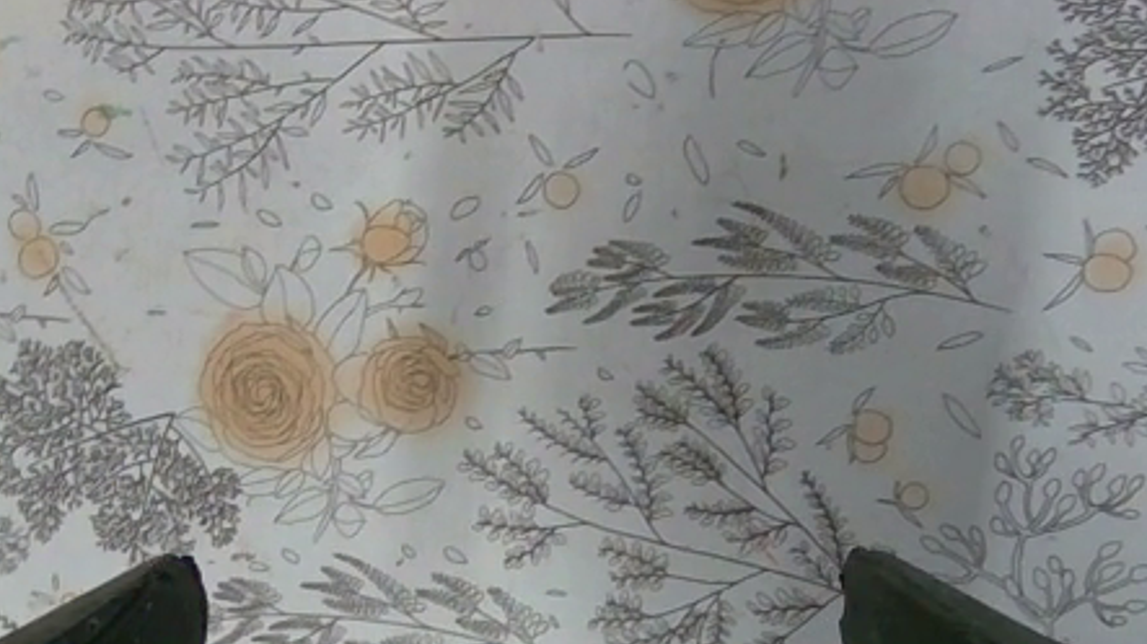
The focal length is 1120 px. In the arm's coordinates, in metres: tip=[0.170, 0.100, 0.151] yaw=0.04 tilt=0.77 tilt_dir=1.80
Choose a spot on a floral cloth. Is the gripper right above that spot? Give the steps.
Floral cloth: pixel (557, 215)
Where the gripper would land: (633, 444)
Gap right in the picture ≈ -0.020 m
Gap up in the picture ≈ 0.059 m
Picture right, in the arm's axes = (cos(yaw), sin(yaw)) = (cos(0.04), sin(0.04)) = (0.999, 0.040)
Picture up, in the arm's axes = (-sin(yaw), cos(yaw)) = (-0.040, 0.999)
Move = gap right * picture right + gap up * picture up = -0.020 * (0.999, 0.040) + 0.059 * (-0.040, 0.999) = (-0.022, 0.058) m
Goal = tip + move = (0.170, 0.100) + (-0.022, 0.058) = (0.148, 0.158) m
Distance to move = sqrt((-0.022)^2 + 0.058^2) = 0.062 m
Lined up (within 0.02 m)? 0.062 >= 0.02, so no
